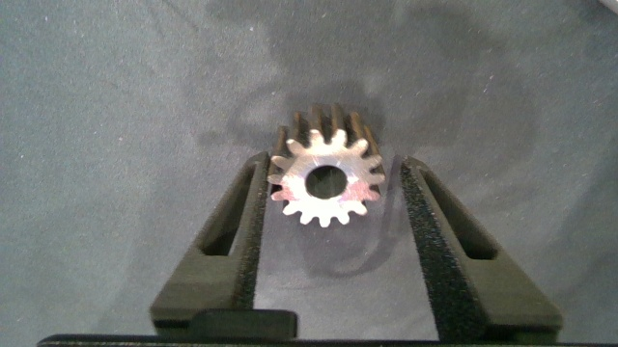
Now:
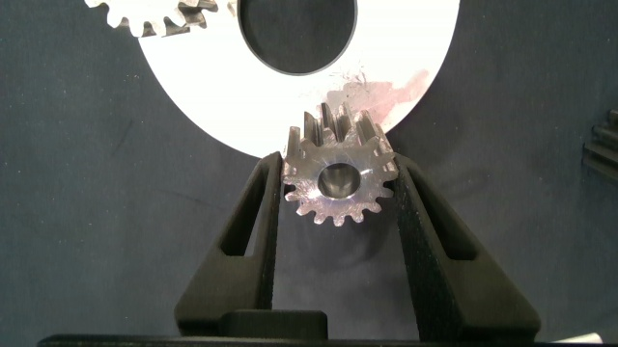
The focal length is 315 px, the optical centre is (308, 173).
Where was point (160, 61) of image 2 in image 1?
out of view
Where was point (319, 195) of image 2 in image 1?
moved
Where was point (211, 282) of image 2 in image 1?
on the gripper
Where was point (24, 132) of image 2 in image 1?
out of view
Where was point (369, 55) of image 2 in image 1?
out of view
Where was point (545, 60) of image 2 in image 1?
out of view
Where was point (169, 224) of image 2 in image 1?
[380, 75]
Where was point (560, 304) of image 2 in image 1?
out of view
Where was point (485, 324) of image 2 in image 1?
on the gripper
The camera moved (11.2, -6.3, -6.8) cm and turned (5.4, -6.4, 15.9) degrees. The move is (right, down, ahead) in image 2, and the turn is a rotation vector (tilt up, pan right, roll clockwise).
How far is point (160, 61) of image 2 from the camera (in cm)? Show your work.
Same point in image 1: out of view, so can't triangulate
Estimated depth ≈ 13.9 cm
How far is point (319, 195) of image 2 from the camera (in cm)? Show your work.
Same point in image 1: it moved, so can't triangulate
Estimated depth ≈ 11.2 cm
